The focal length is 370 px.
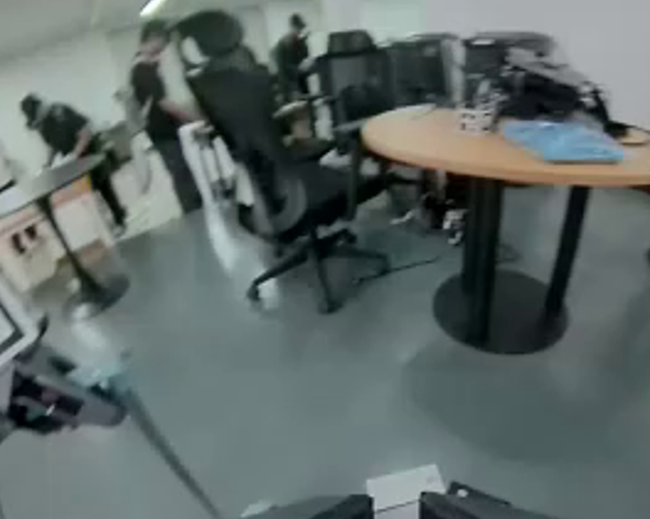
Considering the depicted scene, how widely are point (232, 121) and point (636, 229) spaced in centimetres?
233.1

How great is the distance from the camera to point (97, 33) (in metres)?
4.83

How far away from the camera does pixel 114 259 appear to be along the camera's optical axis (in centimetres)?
257.2

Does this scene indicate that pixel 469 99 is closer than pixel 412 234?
Yes

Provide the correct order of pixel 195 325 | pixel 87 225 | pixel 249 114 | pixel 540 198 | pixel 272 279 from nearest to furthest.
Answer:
pixel 249 114
pixel 195 325
pixel 272 279
pixel 540 198
pixel 87 225

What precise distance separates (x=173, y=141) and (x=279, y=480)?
2675 mm

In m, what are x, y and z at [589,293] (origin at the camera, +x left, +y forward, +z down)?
(-1.200, 1.427, 0.133)

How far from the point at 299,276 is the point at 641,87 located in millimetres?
2785

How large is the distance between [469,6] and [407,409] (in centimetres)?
378.4

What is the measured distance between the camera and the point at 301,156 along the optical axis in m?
2.22

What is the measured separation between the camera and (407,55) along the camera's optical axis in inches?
116.30

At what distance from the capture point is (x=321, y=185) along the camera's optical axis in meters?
1.61

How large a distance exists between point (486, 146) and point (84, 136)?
3737 mm

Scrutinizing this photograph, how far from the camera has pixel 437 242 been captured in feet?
6.63

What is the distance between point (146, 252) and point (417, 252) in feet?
6.05

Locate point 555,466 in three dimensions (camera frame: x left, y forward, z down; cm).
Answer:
(-64.8, 83.0, 58.8)

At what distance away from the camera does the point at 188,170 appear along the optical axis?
3.02 meters

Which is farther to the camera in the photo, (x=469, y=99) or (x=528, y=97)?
(x=469, y=99)

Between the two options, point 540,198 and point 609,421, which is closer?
point 609,421

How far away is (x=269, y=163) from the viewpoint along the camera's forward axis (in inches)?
56.08

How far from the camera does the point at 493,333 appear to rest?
4.359ft

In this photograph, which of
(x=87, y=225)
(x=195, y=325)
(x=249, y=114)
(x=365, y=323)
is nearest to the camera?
(x=249, y=114)

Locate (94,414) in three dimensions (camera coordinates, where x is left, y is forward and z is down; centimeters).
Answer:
(24.2, 34.2, 15.1)
